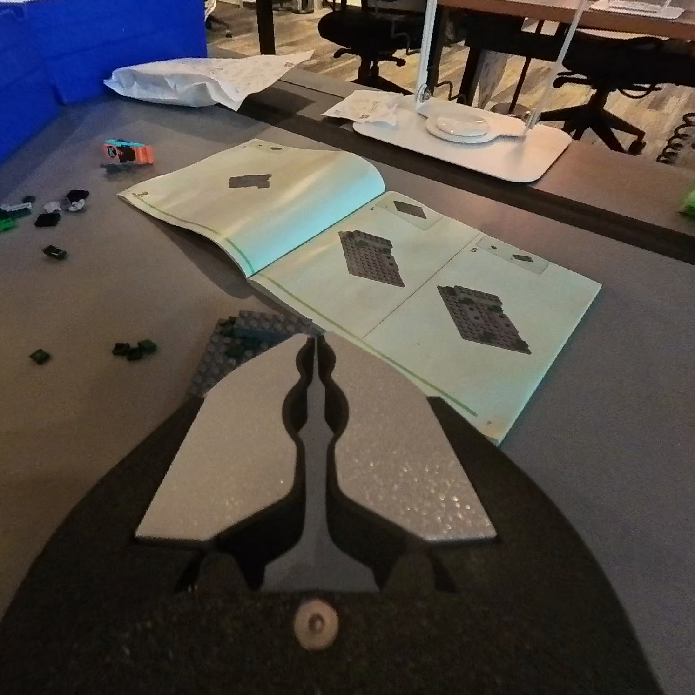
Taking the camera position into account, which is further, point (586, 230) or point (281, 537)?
point (586, 230)

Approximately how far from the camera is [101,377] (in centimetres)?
21.3

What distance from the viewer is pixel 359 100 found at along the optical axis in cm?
52.1

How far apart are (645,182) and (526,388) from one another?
1.098 feet

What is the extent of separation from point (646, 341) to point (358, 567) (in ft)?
0.79

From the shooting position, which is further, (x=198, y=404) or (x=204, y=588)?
(x=198, y=404)

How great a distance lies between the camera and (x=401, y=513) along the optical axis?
68mm

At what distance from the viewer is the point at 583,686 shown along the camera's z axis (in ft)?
0.15

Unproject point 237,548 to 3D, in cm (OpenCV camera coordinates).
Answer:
(-1.9, 3.5, 6.2)

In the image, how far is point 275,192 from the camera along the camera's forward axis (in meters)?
0.32

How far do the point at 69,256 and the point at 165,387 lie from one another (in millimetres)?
167

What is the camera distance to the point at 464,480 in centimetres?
7.5

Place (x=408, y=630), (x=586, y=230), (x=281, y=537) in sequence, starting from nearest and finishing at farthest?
(x=408, y=630) → (x=281, y=537) → (x=586, y=230)

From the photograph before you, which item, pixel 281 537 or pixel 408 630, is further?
pixel 281 537

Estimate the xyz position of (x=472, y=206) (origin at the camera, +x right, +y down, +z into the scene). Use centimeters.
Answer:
(11.5, -13.0, 37.0)

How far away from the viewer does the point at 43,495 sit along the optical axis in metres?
0.17

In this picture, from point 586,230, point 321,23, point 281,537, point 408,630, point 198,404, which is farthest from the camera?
point 321,23

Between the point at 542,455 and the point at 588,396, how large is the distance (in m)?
0.06

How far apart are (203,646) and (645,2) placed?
1.85 m

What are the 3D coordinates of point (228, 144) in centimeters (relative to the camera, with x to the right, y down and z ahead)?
(-13.9, -23.2, 43.2)

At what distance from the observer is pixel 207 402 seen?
91mm

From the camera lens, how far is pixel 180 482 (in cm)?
7.0

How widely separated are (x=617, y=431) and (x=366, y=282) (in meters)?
0.18
